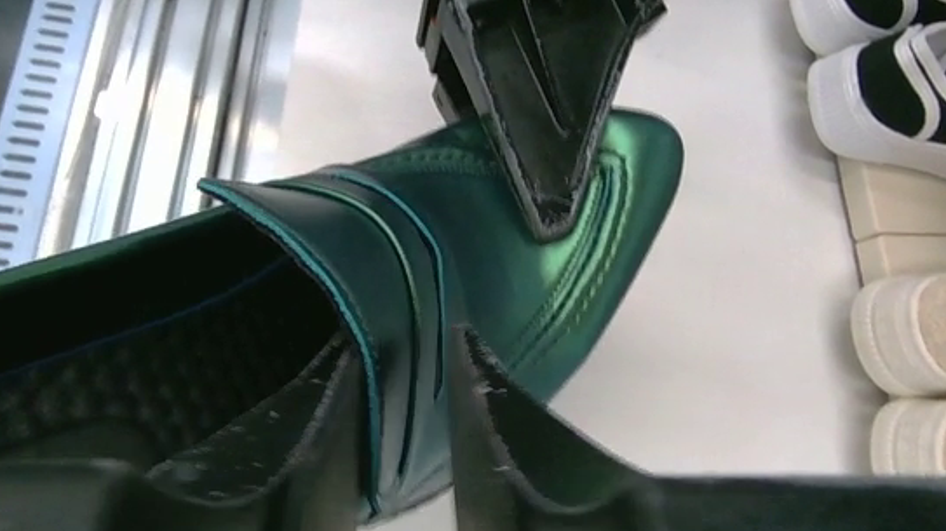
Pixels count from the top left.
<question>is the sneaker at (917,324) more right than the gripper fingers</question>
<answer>yep</answer>
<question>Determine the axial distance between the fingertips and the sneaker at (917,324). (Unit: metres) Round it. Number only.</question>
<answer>0.15</answer>
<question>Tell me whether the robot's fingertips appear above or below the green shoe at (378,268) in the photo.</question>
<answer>below</answer>
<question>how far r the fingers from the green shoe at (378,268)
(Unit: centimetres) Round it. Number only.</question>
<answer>2</answer>
